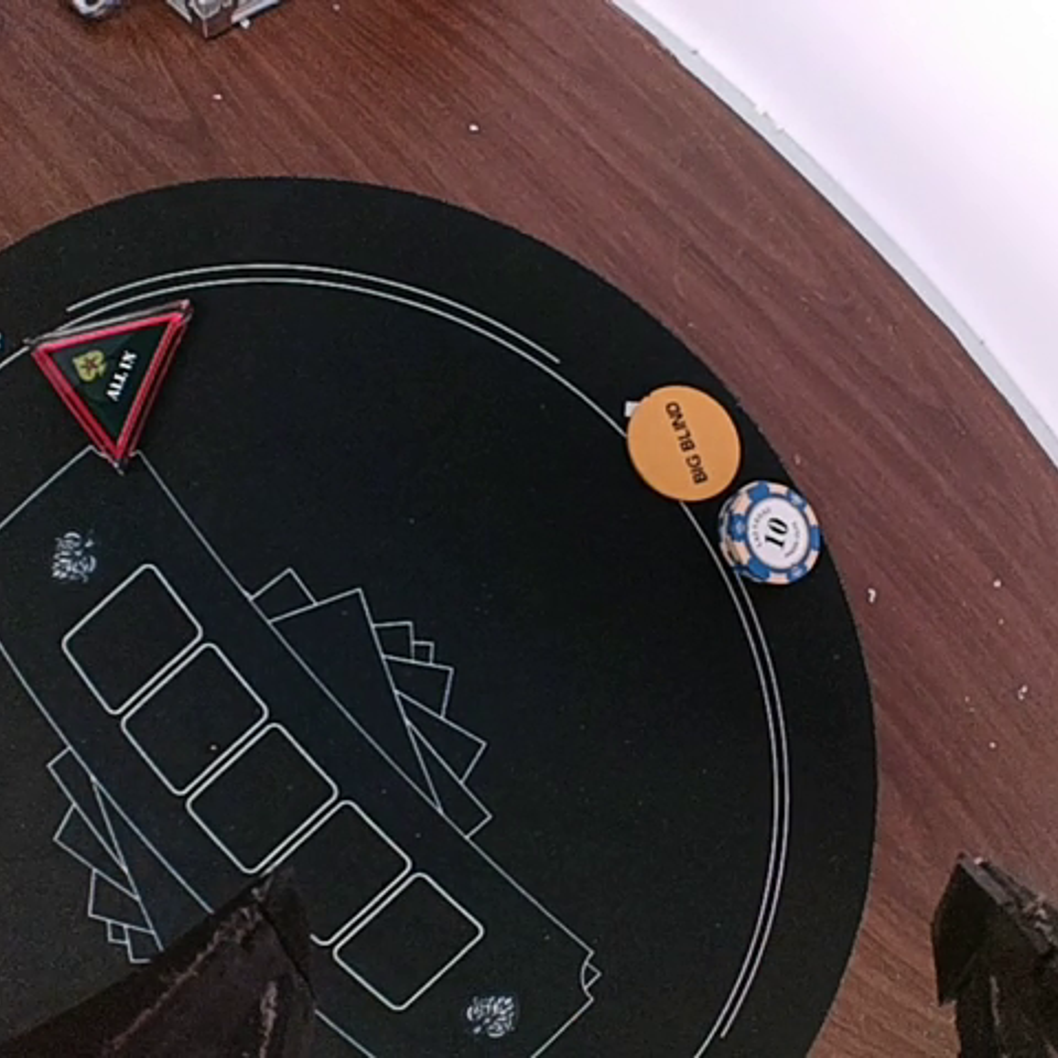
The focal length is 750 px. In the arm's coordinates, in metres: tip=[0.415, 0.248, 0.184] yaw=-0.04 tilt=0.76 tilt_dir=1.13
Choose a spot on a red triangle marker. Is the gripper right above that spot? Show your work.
Red triangle marker: at (106, 369)
Spot straight below the gripper: (465, 806)
Error right in the picture ≈ -0.145 m
Error up in the picture ≈ 0.147 m
Picture right, in the arm's axes = (cos(yaw), sin(yaw)) = (cos(-0.04), sin(-0.04)) = (0.999, -0.040)
Picture up, in the arm's axes = (-sin(yaw), cos(yaw)) = (0.040, 0.999)
Move = error right · picture right + error up · picture up = -0.145 · (0.999, -0.040) + 0.147 · (0.040, 0.999) = (-0.139, 0.153) m
Target = tip + move = (0.415, 0.248) + (-0.139, 0.153) = (0.276, 0.401) m
Length of the move = √((-0.139)² + 0.153²) = 0.207 m
Lined up (within 0.02 m)? 0.207 ≥ 0.02, so no
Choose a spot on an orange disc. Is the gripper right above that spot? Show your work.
Orange disc: at (684, 441)
Spot straight below the gripper: (465, 806)
Error right in the picture ≈ 0.082 m
Error up in the picture ≈ 0.140 m
Picture right, in the arm's axes = (cos(yaw), sin(yaw)) = (cos(-0.04), sin(-0.04)) = (0.999, -0.040)
Picture up, in the arm's axes = (-sin(yaw), cos(yaw)) = (0.040, 0.999)
Move = error right · picture right + error up · picture up = 0.082 · (0.999, -0.040) + 0.140 · (0.040, 0.999) = (0.088, 0.137) m
Target = tip + move = (0.415, 0.248) + (0.088, 0.137) = (0.503, 0.385) m
Length of the move = √(0.088² + 0.137²) = 0.163 m
Lined up (within 0.02 m)? 0.163 ≥ 0.02, so no
